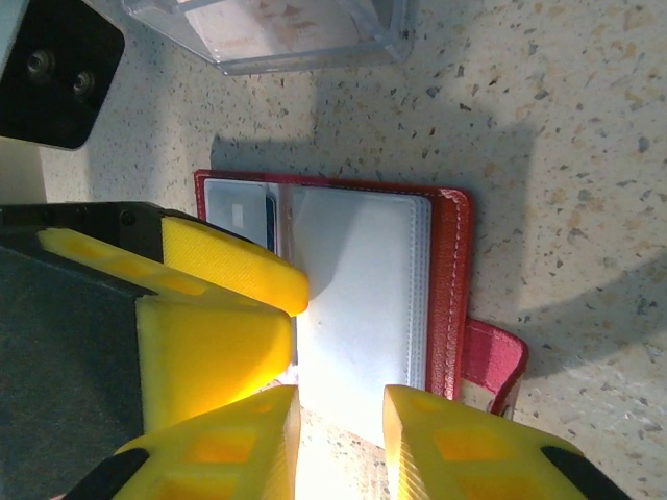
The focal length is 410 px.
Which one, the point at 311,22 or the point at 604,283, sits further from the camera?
the point at 311,22

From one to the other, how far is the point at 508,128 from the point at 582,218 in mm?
31

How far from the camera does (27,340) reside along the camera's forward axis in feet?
0.27

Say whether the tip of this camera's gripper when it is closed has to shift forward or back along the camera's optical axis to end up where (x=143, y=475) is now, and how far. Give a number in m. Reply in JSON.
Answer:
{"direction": "back", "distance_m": 0.036}

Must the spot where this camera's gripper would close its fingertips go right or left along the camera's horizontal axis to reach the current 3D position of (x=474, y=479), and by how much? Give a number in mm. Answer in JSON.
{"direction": "right", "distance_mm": 18}

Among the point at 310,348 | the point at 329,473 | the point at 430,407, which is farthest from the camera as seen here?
the point at 329,473

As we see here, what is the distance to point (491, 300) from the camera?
0.405ft

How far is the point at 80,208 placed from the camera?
139mm

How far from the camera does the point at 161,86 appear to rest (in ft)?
0.80

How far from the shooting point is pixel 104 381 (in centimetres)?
8.2

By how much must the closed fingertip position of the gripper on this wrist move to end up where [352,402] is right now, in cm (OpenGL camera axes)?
(0.6, -2.4, -6.8)

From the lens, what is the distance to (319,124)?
0.16 m

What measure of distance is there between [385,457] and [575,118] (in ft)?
0.47

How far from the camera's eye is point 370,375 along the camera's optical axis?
152 millimetres

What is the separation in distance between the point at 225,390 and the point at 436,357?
7.0cm

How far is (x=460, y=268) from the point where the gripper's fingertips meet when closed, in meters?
0.06

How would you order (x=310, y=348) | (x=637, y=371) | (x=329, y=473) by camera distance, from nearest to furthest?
(x=637, y=371) < (x=310, y=348) < (x=329, y=473)

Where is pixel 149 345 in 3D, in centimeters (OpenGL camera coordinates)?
(-3.7, -1.8, -8.0)

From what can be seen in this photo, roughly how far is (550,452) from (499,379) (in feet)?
0.21

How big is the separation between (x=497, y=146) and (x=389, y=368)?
8.2 cm

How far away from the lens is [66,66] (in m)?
0.12

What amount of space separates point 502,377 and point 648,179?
65 millimetres

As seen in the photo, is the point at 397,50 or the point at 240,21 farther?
the point at 240,21

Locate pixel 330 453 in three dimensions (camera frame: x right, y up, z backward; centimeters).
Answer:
(-0.2, -9.5, -19.3)

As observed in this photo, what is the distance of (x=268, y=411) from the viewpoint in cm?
7.6

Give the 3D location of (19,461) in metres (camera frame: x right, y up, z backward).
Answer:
(-0.066, -0.044, -0.085)
